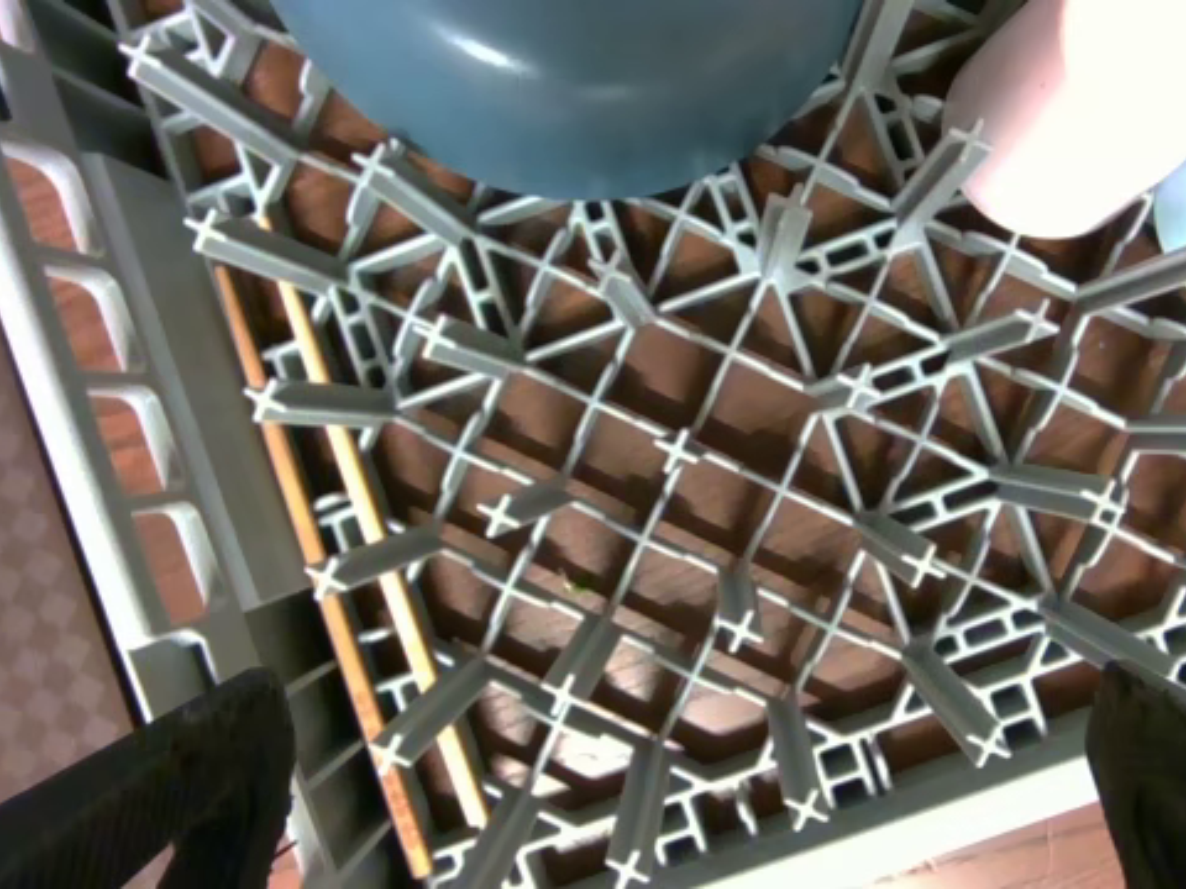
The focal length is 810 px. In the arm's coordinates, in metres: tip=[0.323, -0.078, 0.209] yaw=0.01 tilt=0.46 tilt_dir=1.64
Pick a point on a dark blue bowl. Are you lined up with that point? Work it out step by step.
Dark blue bowl: pixel (569, 97)
Where the gripper would land: (715, 545)
Offset right in the image ≈ -0.041 m
Offset up in the image ≈ 0.133 m
Image right, in the arm's axes = (cos(yaw), sin(yaw)) = (cos(0.01), sin(0.01)) = (1.000, 0.010)
Image up, in the arm's axes = (-sin(yaw), cos(yaw)) = (-0.010, 1.000)
Move = offset right · image right + offset up · image up = -0.041 · (1.000, 0.010) + 0.133 · (-0.010, 1.000) = (-0.042, 0.133) m
New position = tip + move = (0.323, -0.078) + (-0.042, 0.133) = (0.281, 0.055) m
Distance to move = √((-0.042)² + 0.133²) = 0.139 m
Lined up (within 0.02 m)? 0.139 ≥ 0.02, so no
